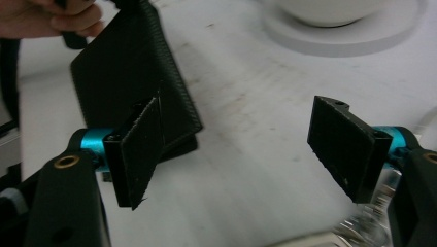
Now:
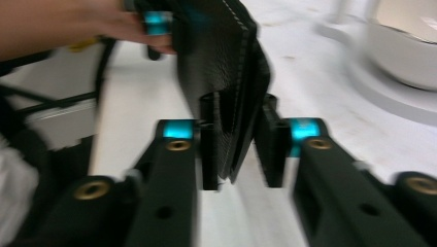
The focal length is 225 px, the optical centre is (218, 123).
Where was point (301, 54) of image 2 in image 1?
[221, 19]
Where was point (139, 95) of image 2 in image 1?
[61, 97]
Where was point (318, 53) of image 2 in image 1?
[237, 15]
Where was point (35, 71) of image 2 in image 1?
out of view
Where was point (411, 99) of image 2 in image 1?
[320, 38]
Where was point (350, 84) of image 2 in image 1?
[270, 38]
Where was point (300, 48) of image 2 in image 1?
[220, 15]
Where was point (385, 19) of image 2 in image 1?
out of view
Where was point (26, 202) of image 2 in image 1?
out of view
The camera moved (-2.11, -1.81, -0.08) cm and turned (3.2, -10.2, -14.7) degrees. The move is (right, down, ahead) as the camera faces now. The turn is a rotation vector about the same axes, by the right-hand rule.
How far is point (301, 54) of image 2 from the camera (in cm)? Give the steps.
In image 1: (221, 19)
Lens distortion: small
With the camera's turn undone = (221, 19) rotated by (-3.2, 10.2, 14.7) degrees = (286, 40)
Shift in x = 286 − 301 = -15 px
Pixels from centre = 286 − 218 = 68 px
Depth = (focal length × move right − pixels from centre × move ahead) / shift = (225 × (-2.11) − 68 × (-0.08)) / (-15) = (-474.75 − (-5.44)) / (-15) = -469.31 / (-15) = 31.3 cm
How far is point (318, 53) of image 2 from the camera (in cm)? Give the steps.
In image 1: (237, 15)
Lens distortion: small
With the camera's turn undone = (237, 15) rotated by (-3.2, 10.2, 14.7) degrees = (303, 39)
Shift in x = 303 − 318 = -15 px
Pixels from centre = 303 − 218 = 85 px
Depth = (focal length × move right − pixels from centre × move ahead) / shift = (225 × (-2.11) − 85 × (-0.08)) / (-15) = (-474.75 − (-6.8)) / (-15) = -467.95 / (-15) = 31.2 cm
